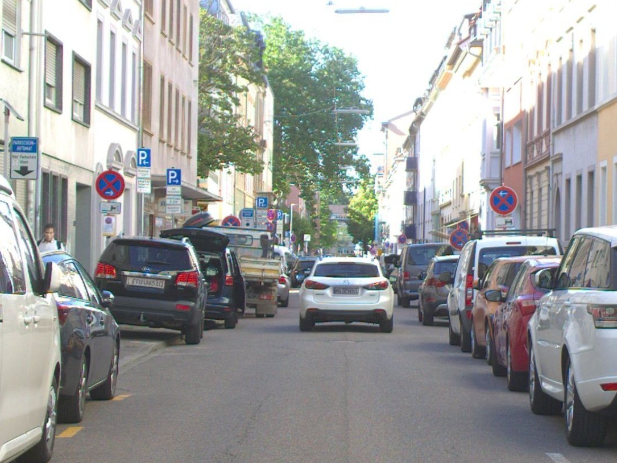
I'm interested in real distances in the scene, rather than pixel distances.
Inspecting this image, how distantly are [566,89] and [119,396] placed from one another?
126ft

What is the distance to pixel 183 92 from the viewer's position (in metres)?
65.3

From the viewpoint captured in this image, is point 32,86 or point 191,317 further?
point 32,86

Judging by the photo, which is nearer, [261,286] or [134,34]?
[261,286]

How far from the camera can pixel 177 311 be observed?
31363 millimetres

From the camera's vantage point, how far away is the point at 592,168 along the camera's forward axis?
49.6 m

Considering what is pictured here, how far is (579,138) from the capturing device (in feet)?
173

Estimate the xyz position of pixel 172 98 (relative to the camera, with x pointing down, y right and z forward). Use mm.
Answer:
(-4172, -4295, 61590)

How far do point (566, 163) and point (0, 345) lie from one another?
4588cm

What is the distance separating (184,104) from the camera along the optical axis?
65559 millimetres

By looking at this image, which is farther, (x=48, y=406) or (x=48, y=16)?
(x=48, y=16)

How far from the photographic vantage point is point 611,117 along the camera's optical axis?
150 feet

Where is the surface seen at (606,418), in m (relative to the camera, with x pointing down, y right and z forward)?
(1.42, 2.27, 14.80)

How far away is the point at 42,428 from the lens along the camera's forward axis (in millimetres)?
11781

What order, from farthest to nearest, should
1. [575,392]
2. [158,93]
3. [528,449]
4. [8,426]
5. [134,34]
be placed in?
[158,93]
[134,34]
[575,392]
[528,449]
[8,426]

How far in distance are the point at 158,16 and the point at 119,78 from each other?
27.0 ft

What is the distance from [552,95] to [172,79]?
471 inches

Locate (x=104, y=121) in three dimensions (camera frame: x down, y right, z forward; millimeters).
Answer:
(-2574, -4809, 46105)

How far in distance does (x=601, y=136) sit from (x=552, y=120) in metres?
12.2

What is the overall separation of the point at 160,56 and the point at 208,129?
17857 mm

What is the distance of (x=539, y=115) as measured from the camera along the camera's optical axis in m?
65.2

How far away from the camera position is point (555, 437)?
15.7m

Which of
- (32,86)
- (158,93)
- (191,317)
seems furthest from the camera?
(158,93)
